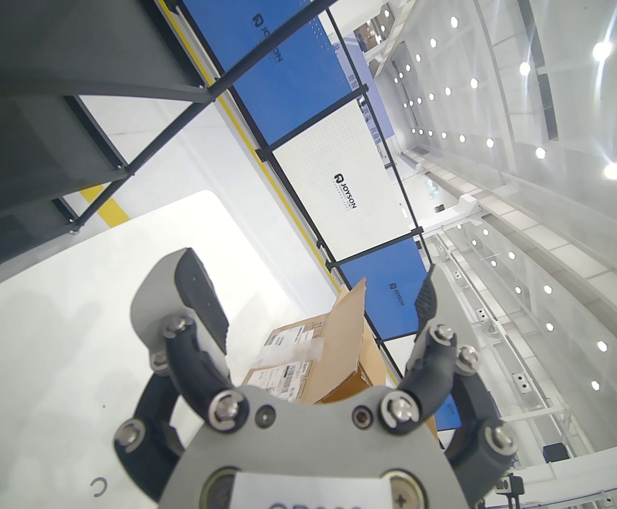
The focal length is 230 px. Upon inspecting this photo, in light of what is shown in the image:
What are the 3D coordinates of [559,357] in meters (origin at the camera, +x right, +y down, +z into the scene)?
(5.340, 2.236, 4.525)

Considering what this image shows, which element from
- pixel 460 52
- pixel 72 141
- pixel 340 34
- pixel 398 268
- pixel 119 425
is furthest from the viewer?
pixel 460 52

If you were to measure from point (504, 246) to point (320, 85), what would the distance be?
5.28 m

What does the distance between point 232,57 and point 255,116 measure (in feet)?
1.70

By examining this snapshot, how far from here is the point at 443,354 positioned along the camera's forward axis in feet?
0.25

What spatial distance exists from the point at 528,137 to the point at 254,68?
15.616ft

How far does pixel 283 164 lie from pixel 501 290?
20.344 feet

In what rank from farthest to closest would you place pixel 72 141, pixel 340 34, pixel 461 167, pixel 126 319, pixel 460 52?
1. pixel 461 167
2. pixel 460 52
3. pixel 340 34
4. pixel 72 141
5. pixel 126 319

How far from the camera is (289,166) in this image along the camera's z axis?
96.22 inches

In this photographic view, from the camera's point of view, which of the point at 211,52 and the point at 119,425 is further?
the point at 211,52

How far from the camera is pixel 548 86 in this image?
304.7 centimetres

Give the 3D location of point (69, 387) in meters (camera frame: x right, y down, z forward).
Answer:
(-0.270, 0.146, 0.231)

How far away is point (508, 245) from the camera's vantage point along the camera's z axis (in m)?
4.82

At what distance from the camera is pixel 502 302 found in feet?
17.97

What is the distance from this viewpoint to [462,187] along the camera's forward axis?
17.713 ft

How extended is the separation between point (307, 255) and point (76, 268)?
92.07 inches

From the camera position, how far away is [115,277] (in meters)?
0.31

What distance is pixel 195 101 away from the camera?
0.48m

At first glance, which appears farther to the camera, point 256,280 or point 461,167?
point 461,167

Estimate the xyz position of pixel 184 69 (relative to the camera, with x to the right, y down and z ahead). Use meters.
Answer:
(-0.275, -0.393, 0.463)

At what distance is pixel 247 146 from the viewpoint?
7.359 ft

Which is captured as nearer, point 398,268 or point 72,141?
point 72,141
